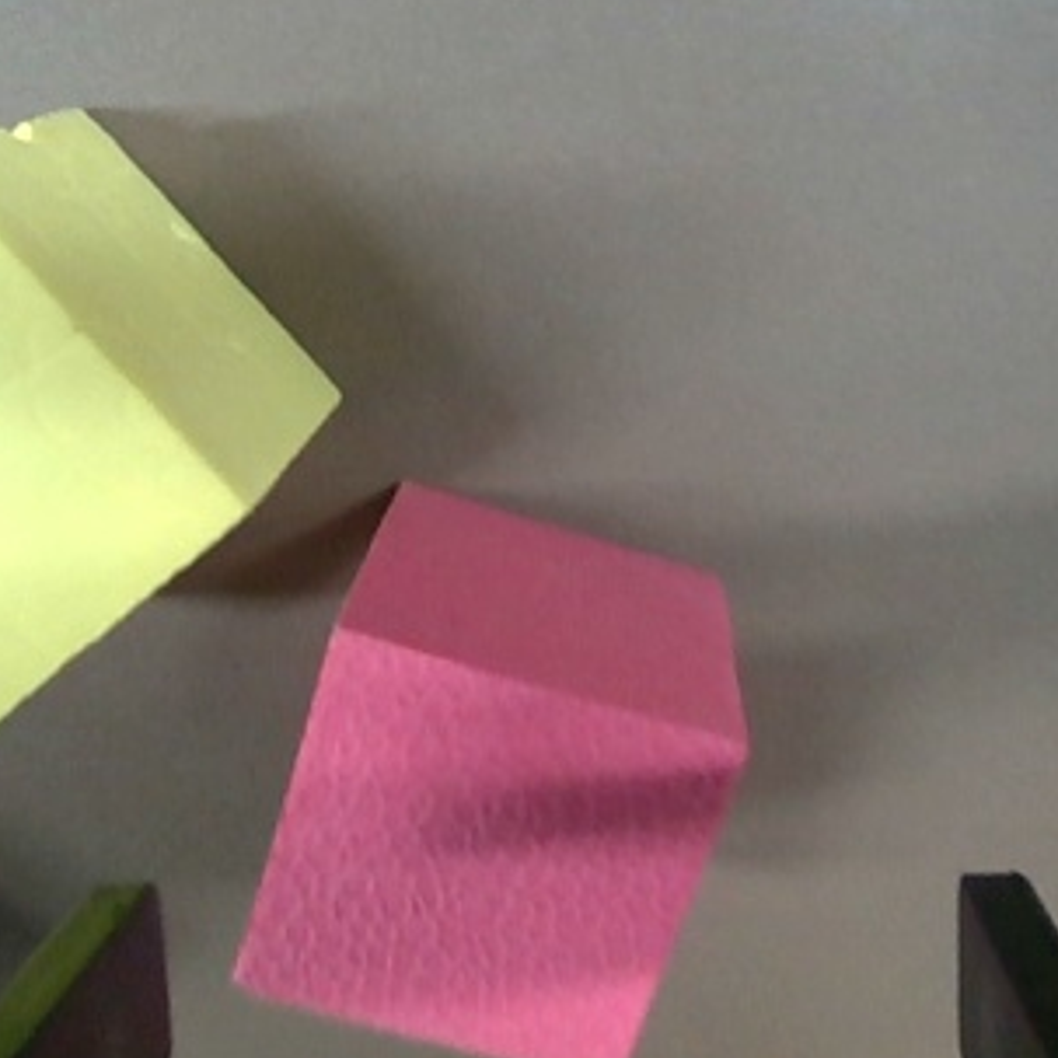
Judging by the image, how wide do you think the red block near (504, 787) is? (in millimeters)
59 millimeters
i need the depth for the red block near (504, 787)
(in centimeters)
18.7 centimeters
